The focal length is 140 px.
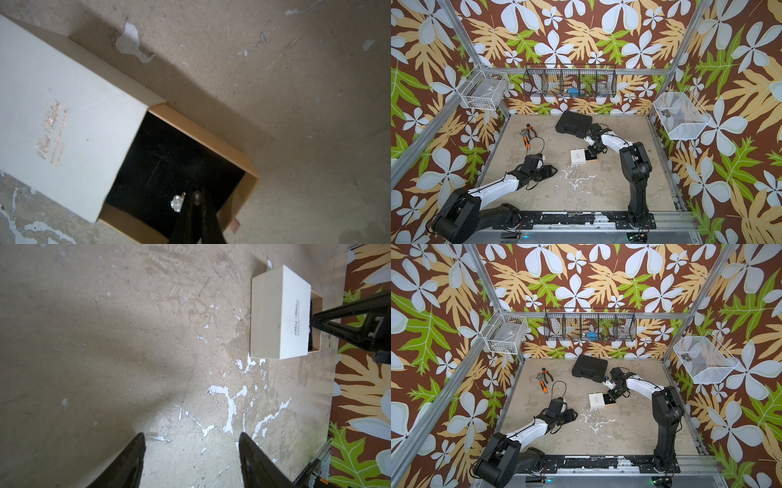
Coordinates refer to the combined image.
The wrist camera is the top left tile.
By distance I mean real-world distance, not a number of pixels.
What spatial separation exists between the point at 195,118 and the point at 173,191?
55mm

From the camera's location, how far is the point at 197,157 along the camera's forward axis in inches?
3.74

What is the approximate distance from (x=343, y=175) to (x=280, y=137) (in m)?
0.060

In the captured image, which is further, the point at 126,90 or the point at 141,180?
the point at 141,180

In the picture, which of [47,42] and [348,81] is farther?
[348,81]

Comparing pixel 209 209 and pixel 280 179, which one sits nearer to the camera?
pixel 209 209

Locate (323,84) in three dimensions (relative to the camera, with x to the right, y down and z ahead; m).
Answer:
(0.093, -0.025, 0.098)

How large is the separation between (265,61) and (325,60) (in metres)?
0.041

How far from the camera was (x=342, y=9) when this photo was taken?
0.088 m

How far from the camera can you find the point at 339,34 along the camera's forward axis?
0.299 ft

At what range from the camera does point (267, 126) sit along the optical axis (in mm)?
108

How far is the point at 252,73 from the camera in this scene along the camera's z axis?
0.101 m

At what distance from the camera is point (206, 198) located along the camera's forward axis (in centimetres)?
8.5

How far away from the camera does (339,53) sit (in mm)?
93

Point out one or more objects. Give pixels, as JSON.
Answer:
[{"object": "earrings", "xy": [177, 203]}]

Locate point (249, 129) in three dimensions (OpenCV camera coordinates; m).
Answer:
(0.044, 0.006, 0.109)

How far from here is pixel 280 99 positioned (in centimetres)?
10.3

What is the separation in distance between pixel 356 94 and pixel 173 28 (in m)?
0.139
